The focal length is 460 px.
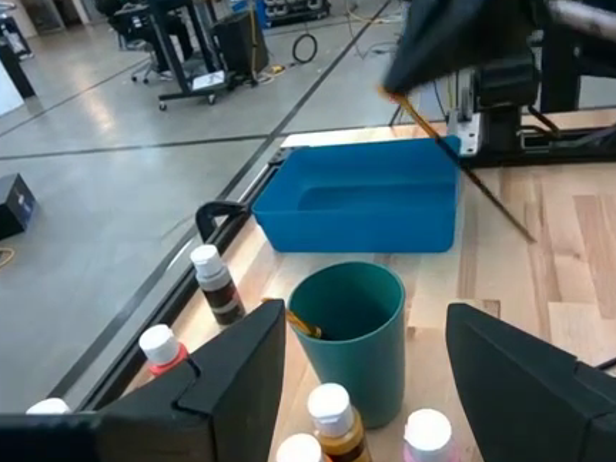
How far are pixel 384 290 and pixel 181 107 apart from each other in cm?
429.7

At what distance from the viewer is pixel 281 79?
4362 millimetres

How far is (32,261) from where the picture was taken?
260.2 cm

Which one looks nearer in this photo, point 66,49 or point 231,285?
point 231,285

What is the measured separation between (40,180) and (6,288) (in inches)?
56.83

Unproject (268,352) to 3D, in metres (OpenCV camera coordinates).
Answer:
(-0.007, 0.023, 0.086)

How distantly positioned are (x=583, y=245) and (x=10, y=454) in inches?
22.00

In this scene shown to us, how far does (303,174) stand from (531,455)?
0.668 metres

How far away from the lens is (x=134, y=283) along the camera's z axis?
86.67 inches

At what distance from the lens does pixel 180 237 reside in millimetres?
2449

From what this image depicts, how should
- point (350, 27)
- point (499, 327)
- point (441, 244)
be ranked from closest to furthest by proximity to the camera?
point (499, 327) → point (441, 244) → point (350, 27)

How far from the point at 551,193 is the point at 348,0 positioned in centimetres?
583.8

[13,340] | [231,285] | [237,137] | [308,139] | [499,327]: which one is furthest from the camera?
[237,137]

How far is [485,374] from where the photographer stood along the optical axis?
0.084 metres

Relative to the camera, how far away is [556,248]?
497mm

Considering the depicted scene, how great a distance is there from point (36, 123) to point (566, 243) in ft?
18.271

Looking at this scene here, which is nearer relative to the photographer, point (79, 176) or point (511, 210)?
point (511, 210)

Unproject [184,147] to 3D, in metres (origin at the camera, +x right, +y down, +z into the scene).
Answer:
(-0.916, -0.621, 3.489)

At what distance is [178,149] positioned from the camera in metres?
3.490

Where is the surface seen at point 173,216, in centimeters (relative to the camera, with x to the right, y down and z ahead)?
(-76.4, -8.4, 266.0)

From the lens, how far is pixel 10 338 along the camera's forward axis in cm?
206.8

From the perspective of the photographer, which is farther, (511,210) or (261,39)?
(261,39)

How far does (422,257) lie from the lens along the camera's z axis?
0.540 metres
